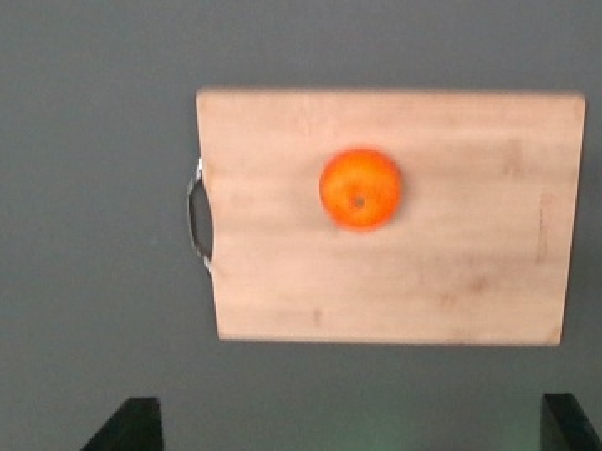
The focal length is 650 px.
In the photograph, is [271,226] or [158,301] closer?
[271,226]

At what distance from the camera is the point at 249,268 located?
2.023 feet

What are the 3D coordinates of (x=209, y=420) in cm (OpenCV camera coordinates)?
(-9.2, 20.1, 70.0)

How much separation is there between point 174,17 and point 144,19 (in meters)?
0.026

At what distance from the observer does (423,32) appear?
0.525 meters

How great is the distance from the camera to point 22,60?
58.9 centimetres

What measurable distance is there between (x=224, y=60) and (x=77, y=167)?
172 mm

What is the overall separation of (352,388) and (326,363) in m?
0.038

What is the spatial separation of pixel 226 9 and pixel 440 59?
0.184m

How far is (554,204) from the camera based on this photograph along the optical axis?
54.8cm

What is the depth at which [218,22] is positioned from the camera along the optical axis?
1.806ft

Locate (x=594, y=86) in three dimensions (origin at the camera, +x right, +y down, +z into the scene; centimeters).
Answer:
(24.9, -11.9, 51.8)

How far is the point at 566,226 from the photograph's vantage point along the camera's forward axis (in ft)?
1.818

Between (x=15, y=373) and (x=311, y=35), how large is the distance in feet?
1.511

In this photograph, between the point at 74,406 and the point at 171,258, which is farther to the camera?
the point at 74,406

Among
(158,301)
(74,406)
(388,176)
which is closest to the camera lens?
(388,176)

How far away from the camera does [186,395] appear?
0.693m

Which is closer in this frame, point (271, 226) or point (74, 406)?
point (271, 226)

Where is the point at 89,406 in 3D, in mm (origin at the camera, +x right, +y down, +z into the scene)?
(-215, 187, 716)

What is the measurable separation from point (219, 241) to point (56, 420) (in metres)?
0.285

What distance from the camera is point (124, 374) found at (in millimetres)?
695

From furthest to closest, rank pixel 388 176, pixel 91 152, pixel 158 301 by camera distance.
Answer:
pixel 158 301
pixel 91 152
pixel 388 176

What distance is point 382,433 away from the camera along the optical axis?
2.218 ft
